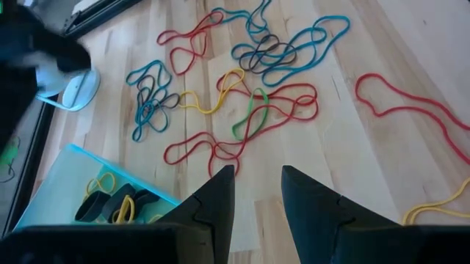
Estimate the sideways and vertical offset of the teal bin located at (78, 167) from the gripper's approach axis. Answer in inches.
10.3 to the left / 4.8 down
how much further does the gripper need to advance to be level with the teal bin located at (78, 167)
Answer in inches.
9.2
